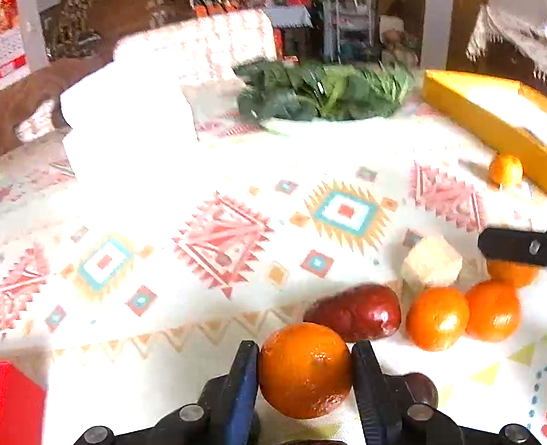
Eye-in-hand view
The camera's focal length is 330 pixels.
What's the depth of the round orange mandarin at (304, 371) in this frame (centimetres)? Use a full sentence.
The round orange mandarin at (304, 371) is at a depth of 10.3 centimeters.

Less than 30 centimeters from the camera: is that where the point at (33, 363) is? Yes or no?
Yes

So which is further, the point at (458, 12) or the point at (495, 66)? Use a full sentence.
In terms of distance to the camera, between the point at (458, 12) and the point at (495, 66) the larger belongs to the point at (458, 12).

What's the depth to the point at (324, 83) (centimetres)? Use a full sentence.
The distance from the camera to the point at (324, 83) is 32.3 centimeters.

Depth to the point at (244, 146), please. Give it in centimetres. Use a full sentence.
The range from the camera to the point at (244, 146) is 33.4 centimeters.

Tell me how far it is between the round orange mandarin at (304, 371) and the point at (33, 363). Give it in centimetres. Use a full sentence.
The estimated distance from the point at (33, 363) to the round orange mandarin at (304, 371) is 18.1 centimeters.

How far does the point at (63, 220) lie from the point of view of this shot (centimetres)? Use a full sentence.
The distance from the camera to the point at (63, 220) is 27.3 centimeters.

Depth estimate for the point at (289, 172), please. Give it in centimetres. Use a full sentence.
In camera coordinates, the point at (289, 172) has a depth of 28.5 centimeters.

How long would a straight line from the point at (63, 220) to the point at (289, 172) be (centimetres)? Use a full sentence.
Taking depth into account, the point at (63, 220) and the point at (289, 172) are 22.2 centimeters apart.

